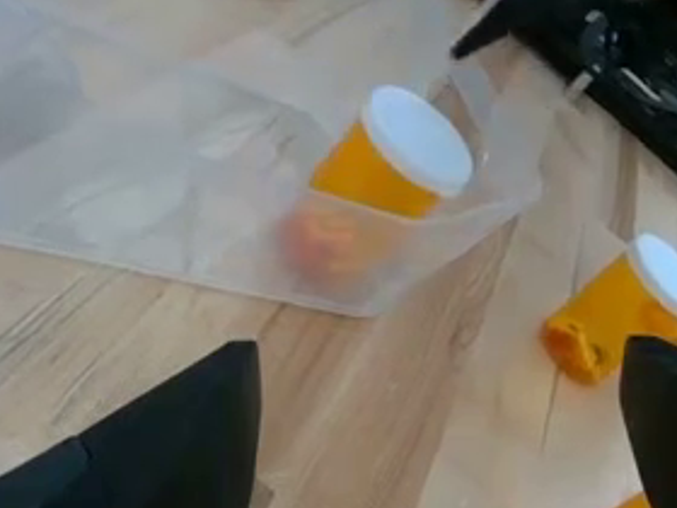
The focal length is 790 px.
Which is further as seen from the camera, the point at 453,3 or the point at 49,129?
the point at 453,3

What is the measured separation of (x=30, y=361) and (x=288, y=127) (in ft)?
0.601

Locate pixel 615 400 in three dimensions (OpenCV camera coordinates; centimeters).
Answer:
(13.6, 7.2, 38.0)

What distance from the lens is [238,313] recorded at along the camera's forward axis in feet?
0.887

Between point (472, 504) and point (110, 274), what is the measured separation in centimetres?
14.7

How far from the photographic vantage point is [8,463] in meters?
0.193

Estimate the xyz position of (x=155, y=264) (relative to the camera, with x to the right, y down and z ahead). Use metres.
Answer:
(-0.059, 0.003, 0.257)

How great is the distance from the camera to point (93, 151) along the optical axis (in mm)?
215

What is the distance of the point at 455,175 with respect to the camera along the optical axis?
26.9cm

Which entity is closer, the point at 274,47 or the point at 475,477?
the point at 475,477

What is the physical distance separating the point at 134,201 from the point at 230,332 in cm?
5.6

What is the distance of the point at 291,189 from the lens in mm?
233

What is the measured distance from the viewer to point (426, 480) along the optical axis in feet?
0.892

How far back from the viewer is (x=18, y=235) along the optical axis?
0.236 metres

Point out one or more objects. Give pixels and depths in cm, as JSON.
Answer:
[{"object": "white cap", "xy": [424, 141], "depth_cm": 27.2}]

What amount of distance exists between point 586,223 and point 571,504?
0.768 ft

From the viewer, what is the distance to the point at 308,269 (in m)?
0.272

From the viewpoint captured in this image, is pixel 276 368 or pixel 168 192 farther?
pixel 276 368
